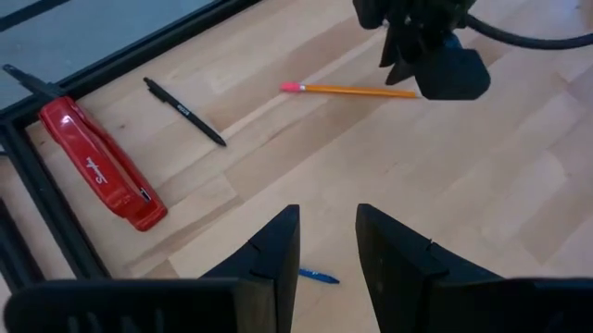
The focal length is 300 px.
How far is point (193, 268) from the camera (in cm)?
34.2
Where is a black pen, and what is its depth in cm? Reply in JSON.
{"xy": [183, 111], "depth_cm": 38.9}
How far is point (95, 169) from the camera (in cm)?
30.6
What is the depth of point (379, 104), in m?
0.419
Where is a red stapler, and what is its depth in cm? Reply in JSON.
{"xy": [97, 171], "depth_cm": 30.5}
